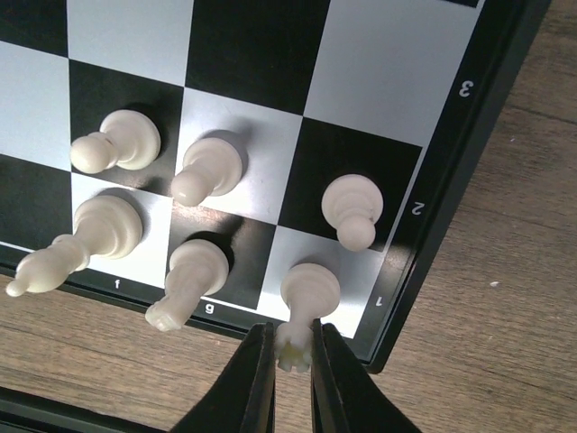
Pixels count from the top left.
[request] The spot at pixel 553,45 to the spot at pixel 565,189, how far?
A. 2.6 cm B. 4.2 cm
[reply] B. 4.2 cm
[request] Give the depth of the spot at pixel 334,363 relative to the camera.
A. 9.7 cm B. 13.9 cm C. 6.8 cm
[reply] C. 6.8 cm
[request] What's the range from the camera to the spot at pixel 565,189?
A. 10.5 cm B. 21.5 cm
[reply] A. 10.5 cm
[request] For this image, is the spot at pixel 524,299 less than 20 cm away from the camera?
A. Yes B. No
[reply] A. Yes
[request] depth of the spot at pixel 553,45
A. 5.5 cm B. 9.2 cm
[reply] B. 9.2 cm
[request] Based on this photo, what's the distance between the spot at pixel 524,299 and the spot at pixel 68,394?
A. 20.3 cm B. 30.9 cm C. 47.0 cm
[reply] A. 20.3 cm
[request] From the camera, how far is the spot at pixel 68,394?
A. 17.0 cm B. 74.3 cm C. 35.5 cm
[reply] A. 17.0 cm
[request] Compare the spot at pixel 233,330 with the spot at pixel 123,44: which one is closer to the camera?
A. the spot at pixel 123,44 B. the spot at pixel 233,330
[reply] A. the spot at pixel 123,44
